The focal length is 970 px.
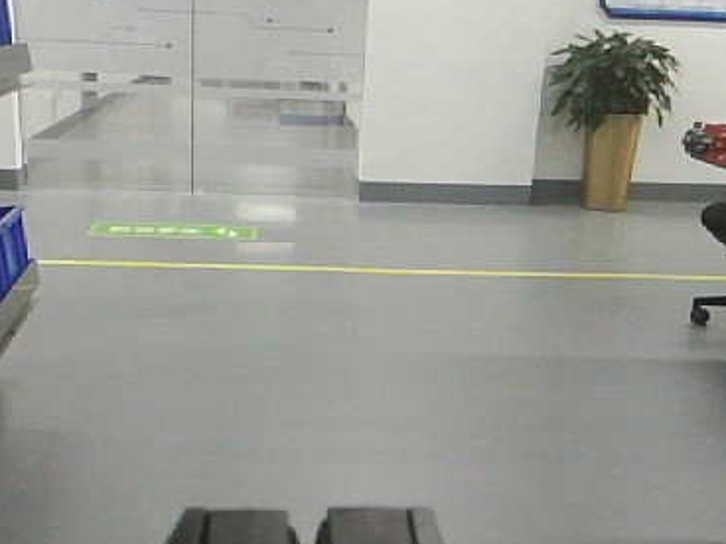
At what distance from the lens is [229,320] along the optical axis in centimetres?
319.1

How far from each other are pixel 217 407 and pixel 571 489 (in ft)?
2.986

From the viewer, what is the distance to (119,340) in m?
2.959

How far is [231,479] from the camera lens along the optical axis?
6.983ft

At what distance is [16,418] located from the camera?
2354 millimetres

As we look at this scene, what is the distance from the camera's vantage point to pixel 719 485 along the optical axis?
2.266 m

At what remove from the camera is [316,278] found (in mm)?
3763

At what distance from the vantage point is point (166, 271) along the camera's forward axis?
374.7 cm

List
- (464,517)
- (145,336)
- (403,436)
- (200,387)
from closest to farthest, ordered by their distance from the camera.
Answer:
(464,517), (403,436), (200,387), (145,336)

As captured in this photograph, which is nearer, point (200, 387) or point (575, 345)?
point (200, 387)

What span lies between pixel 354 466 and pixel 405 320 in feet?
3.649

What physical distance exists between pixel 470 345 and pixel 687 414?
690 mm

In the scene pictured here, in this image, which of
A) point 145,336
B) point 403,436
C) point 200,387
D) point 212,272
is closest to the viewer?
point 403,436

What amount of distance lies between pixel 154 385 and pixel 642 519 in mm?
1292

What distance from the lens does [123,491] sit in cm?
204.6

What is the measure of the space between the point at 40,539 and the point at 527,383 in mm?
1476

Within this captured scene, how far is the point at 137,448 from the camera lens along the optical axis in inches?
88.56

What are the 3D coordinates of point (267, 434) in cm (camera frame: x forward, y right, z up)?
(235.5, -23.2, -40.1)

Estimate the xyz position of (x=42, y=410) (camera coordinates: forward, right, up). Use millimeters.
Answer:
(2415, -817, -356)

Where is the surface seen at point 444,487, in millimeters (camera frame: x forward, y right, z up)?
(2166, 184, -484)

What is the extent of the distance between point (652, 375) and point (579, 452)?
0.658 metres

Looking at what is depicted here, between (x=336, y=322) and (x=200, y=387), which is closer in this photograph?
(x=200, y=387)

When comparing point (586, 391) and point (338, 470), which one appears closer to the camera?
point (338, 470)
